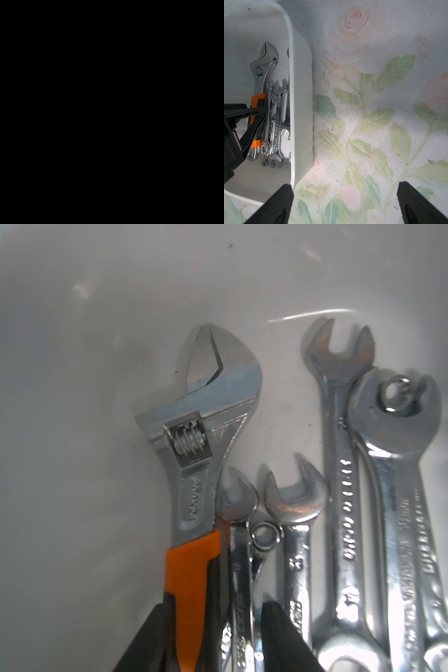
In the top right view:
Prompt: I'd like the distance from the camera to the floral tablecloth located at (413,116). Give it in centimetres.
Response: It's about 16.4 cm away.

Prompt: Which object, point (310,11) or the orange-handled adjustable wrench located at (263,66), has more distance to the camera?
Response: the orange-handled adjustable wrench located at (263,66)

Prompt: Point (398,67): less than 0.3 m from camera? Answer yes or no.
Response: yes

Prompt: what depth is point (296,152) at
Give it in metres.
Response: Depth: 0.154 m.

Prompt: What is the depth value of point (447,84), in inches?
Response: Its depth is about 5.9 in.

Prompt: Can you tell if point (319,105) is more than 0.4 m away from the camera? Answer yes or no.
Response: no

